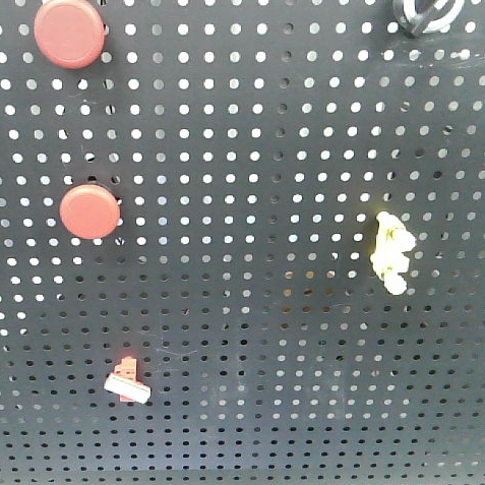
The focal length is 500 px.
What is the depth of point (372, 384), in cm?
42.7
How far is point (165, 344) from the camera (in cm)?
40.6
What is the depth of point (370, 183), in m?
0.35
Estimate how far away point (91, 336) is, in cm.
39.8
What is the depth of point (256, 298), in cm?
38.9
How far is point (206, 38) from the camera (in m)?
0.30
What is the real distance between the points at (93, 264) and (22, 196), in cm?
7.0
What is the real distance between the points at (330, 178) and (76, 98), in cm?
17.8
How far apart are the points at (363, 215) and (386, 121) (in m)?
0.07
